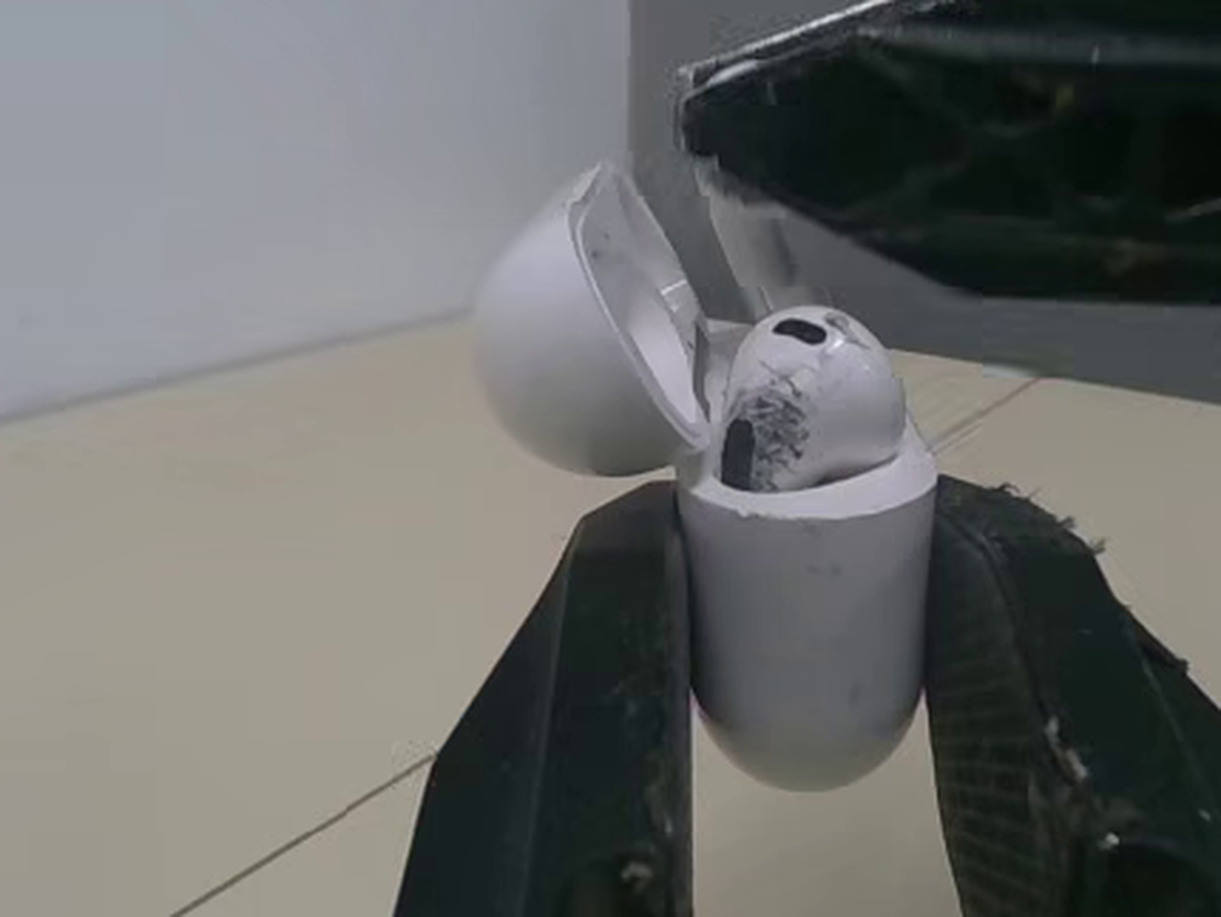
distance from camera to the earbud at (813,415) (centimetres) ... 8.1
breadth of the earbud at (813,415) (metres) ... 0.013
